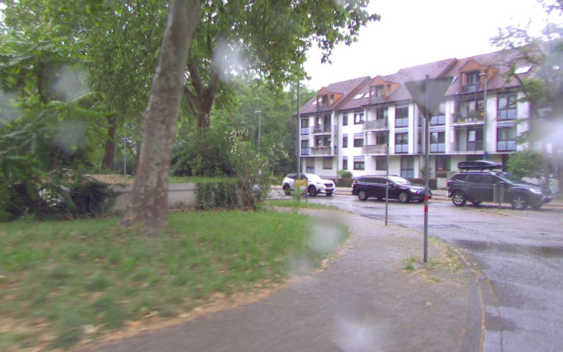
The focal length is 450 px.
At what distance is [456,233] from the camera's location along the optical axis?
1294cm

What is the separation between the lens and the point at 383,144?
51712mm

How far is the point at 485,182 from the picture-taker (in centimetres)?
2245

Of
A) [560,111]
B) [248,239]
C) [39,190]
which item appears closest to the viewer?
[248,239]

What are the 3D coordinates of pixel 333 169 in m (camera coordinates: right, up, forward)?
(6.57, 0.82, 59.55)

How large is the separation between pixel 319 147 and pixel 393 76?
1230 centimetres

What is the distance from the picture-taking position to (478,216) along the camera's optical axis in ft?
56.9

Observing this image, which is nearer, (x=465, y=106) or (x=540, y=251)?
(x=540, y=251)

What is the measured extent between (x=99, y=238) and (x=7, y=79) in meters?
6.89

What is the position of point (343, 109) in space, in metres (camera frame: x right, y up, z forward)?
(7.59, 7.95, 57.52)

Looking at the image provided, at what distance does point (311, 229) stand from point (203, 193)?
5.19 meters

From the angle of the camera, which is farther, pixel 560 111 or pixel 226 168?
pixel 560 111

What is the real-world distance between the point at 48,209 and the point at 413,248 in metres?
9.09

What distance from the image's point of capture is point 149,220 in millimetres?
7632

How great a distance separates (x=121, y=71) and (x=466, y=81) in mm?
37664

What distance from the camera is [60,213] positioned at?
11.5 meters

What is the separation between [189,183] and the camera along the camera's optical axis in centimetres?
1463

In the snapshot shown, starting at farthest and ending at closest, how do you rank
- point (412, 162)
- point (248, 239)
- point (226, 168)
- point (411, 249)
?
point (412, 162)
point (226, 168)
point (411, 249)
point (248, 239)

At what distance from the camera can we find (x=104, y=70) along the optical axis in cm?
1933

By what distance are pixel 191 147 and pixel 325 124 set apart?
146 feet

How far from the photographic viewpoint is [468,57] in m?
51.8

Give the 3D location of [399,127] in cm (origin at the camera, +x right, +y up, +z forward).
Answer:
(1245, 500, 5049)

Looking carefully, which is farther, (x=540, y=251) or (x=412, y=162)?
(x=412, y=162)
